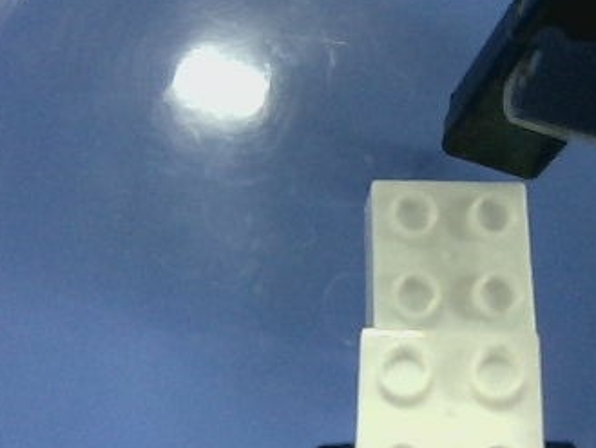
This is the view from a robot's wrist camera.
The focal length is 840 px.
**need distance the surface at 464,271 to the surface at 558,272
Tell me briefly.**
I'd say 3.6 centimetres.

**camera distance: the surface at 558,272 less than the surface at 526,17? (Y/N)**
N

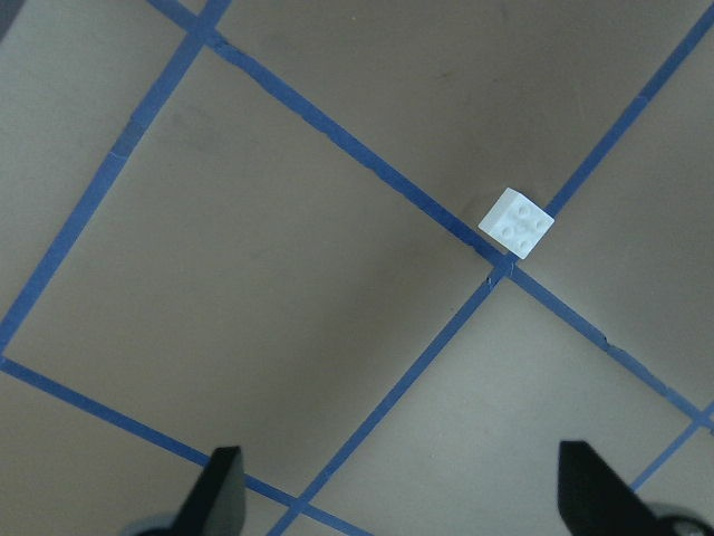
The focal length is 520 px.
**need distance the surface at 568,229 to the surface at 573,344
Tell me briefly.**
I'd say 9.1 centimetres.

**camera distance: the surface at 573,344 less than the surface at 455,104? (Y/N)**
N

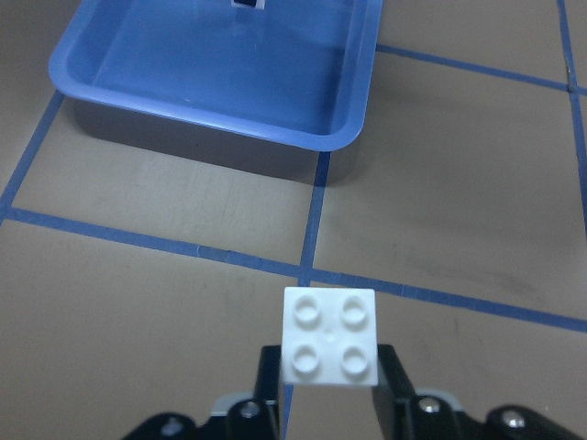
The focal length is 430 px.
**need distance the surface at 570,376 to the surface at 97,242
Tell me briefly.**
I'd say 36.9 centimetres.

